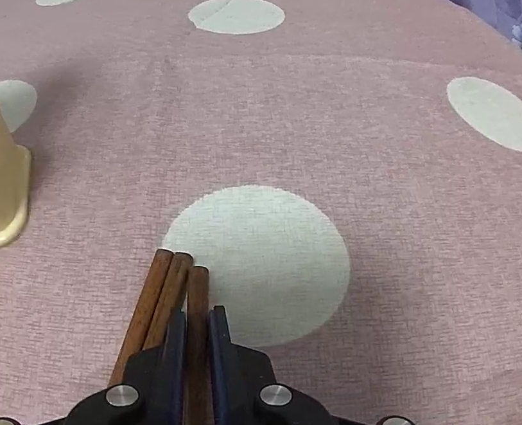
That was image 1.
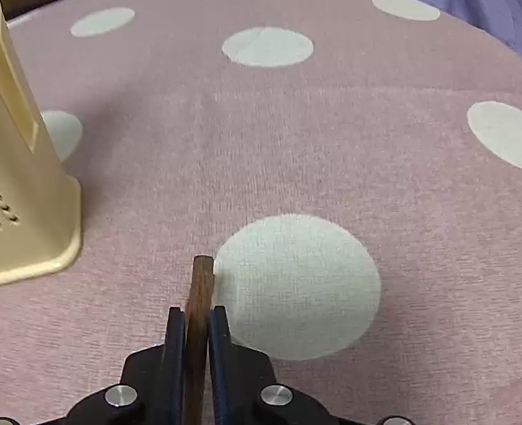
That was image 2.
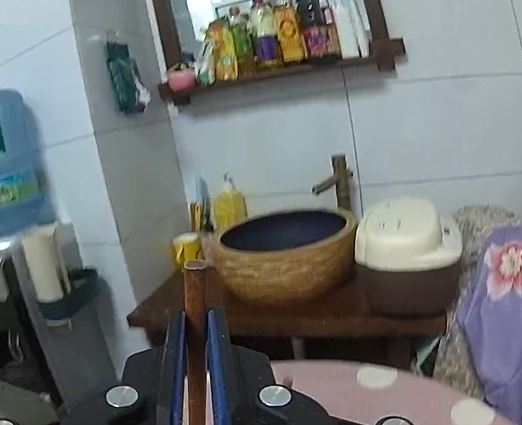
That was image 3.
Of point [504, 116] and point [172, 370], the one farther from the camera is point [504, 116].
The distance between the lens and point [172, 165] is 128.4 cm.
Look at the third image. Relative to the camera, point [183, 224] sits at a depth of 133.2 cm.
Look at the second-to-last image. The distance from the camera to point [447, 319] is 14.8 cm.
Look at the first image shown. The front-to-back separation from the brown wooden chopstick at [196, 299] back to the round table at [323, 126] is 6.1 cm.
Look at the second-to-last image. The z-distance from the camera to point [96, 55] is 30.4 cm.
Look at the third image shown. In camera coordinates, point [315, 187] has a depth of 109.3 cm.
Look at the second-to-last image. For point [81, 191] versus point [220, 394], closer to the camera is point [220, 394].
